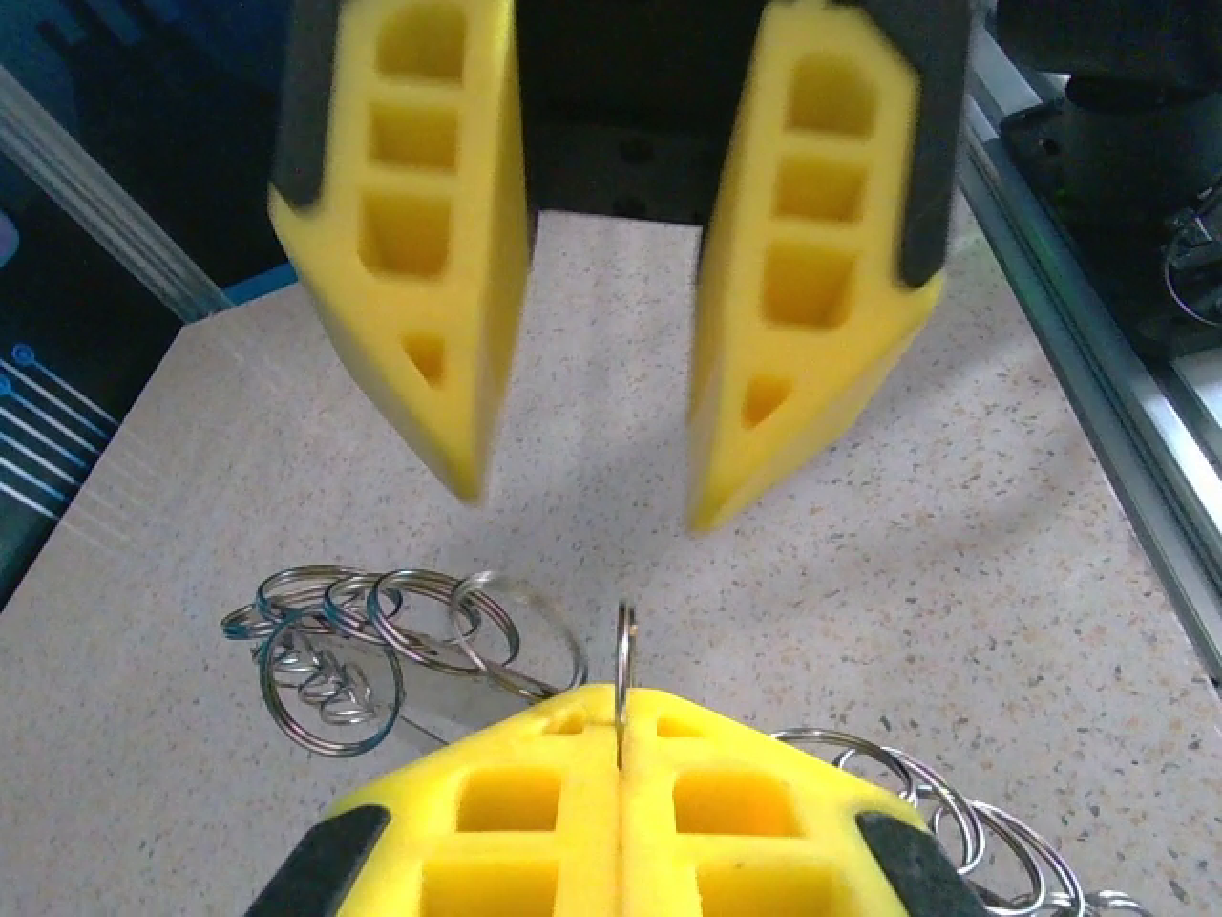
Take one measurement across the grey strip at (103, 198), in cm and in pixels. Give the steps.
Actual size ≈ 5.2 cm
Edges: (78, 223), (118, 184)
Size in the image = √((118 - 78)² + (223 - 184)²) = 56 px
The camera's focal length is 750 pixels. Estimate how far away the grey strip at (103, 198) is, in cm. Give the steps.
Depth = focal length · actual size / size in the image = 750 · 5.2 / 56 = 69.6 cm
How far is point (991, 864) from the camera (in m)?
0.220
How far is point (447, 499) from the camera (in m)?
0.424
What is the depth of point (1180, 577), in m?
0.250
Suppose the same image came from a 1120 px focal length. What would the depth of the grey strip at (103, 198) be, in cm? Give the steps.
Depth = focal length · actual size / size in the image = 1120 · 5.2 / 56 = 104.0 cm
